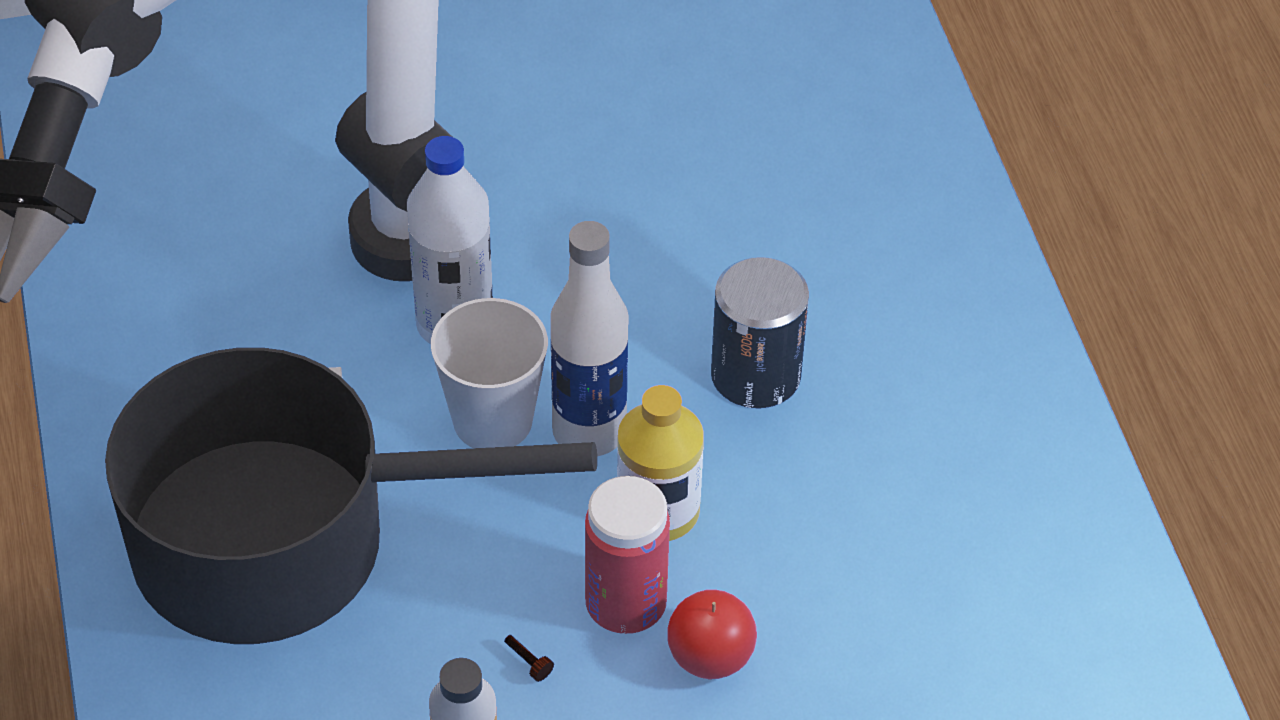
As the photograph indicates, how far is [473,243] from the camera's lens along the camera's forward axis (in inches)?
84.69

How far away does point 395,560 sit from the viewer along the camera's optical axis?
2.107 m

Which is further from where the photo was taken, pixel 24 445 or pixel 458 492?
pixel 24 445

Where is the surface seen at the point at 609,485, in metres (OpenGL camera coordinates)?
(-0.022, -0.092, -1.998)

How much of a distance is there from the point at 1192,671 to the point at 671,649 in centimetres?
39.5

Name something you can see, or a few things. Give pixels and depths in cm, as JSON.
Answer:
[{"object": "can", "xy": [759, 332], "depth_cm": 212.7}, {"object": "bottle", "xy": [447, 236], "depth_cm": 213.3}]

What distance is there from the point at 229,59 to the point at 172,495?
492mm

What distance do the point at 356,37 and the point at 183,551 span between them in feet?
2.192

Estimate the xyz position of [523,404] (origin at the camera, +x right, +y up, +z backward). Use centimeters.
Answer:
(-9.1, -3.5, -213.1)

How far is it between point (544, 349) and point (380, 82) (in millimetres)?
249

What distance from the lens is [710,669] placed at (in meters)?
2.007

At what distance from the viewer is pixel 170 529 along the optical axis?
2118mm

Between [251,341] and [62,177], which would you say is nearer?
[62,177]

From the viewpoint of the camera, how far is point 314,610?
2.049 metres

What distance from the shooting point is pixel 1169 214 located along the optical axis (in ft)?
11.785

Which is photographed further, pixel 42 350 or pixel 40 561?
pixel 40 561

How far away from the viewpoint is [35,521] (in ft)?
10.664

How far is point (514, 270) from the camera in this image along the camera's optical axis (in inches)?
90.47
